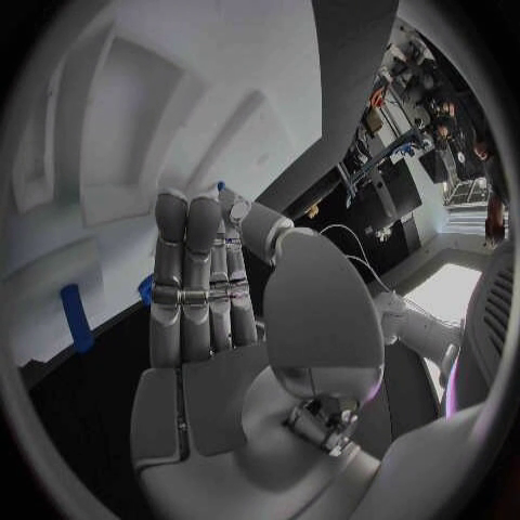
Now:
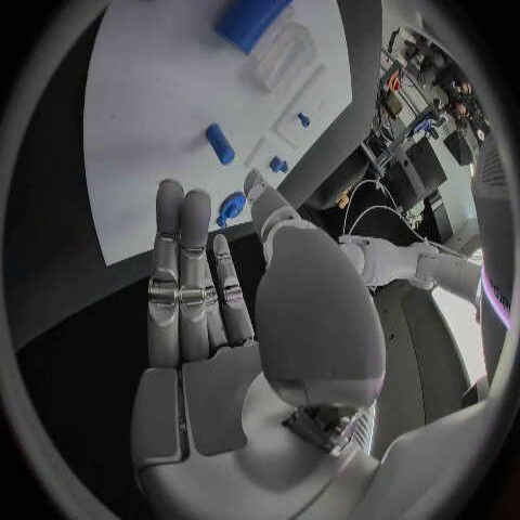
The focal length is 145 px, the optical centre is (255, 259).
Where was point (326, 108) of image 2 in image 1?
[277, 153]
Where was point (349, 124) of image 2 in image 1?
[318, 156]
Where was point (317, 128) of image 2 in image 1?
[266, 177]
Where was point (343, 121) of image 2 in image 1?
[310, 157]
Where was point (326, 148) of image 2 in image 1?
[286, 185]
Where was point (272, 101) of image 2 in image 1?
[150, 192]
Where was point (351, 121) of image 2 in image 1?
[321, 154]
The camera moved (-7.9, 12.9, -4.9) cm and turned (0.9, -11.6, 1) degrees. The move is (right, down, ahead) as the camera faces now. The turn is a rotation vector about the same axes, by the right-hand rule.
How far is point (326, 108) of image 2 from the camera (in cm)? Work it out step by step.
Match in image 1: (277, 153)
Lens distortion: too large to triangulate
Depth by eye ≈ 20.2 cm
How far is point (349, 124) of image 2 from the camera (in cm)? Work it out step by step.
Match in image 1: (318, 156)
Lens distortion: too large to triangulate
Depth by eye ≈ 30.0 cm
